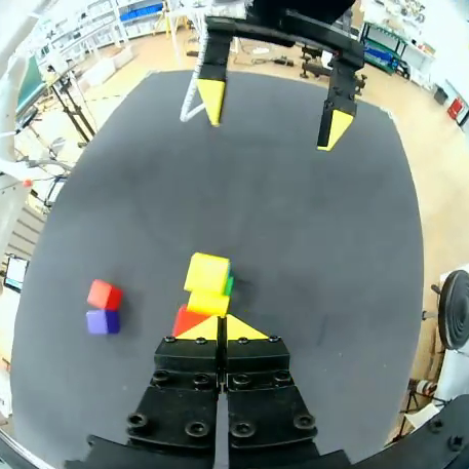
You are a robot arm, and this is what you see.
**Question:** On a slide of this picture viewed from its printed side, which way from the top red cube @ (104,297) is the yellow cube @ (208,269), left or right?
**Answer:** right

**Question:** If the yellow cube @ (208,269) tows the purple cube @ (102,320) behind it, which way is the pair heading in the image, left or right?
**Answer:** right

**Question:** After the wrist spins the camera 360 degrees about its viewing axis, where does the purple cube @ (102,320) appear, right or left?
**Answer:** left

**Question:** Is the top red cube @ (104,297)'s pixel x-coordinate greater than half the image width?
**Answer:** no

